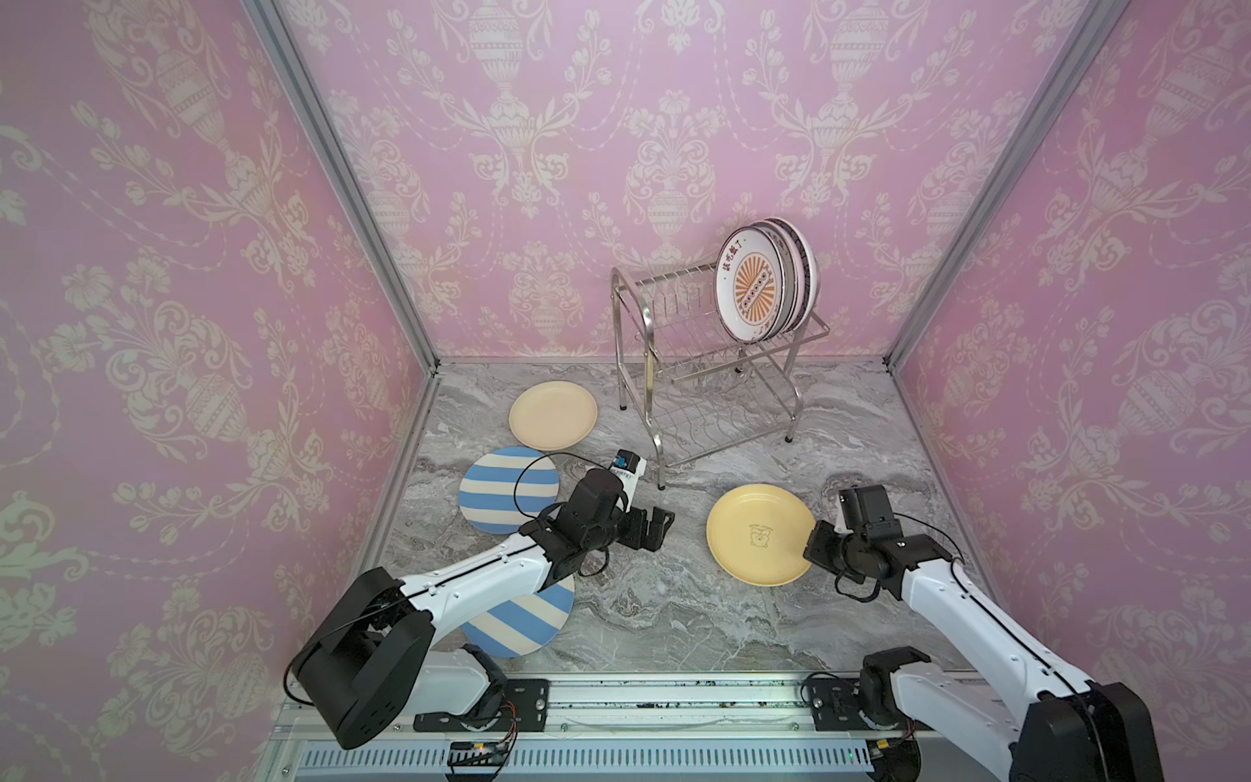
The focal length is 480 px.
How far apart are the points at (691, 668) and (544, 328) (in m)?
0.811
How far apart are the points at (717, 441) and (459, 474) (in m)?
0.549
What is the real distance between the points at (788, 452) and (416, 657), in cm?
82.8
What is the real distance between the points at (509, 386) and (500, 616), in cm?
54.9
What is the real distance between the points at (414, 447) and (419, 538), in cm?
24.2
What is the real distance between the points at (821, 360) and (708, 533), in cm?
61.0
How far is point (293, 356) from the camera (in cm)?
78.7
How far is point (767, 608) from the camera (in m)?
0.851
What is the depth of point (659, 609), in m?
0.850
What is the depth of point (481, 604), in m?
0.533
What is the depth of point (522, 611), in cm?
84.6
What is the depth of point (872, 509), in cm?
67.4
